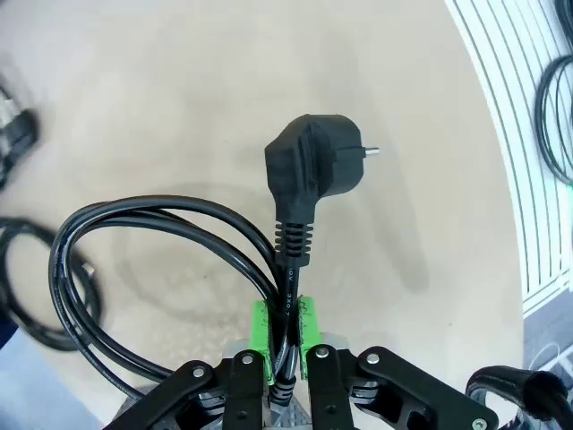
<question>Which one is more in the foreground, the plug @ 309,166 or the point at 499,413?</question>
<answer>The plug @ 309,166</answer>
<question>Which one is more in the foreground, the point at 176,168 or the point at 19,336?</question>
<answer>The point at 176,168</answer>
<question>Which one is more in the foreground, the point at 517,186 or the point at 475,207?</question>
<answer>The point at 475,207</answer>
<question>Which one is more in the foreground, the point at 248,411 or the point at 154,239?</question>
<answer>The point at 248,411</answer>
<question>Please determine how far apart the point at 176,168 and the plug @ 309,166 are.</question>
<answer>Approx. 158 mm</answer>
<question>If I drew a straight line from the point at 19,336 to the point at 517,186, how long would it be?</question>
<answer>Approx. 2094 mm</answer>
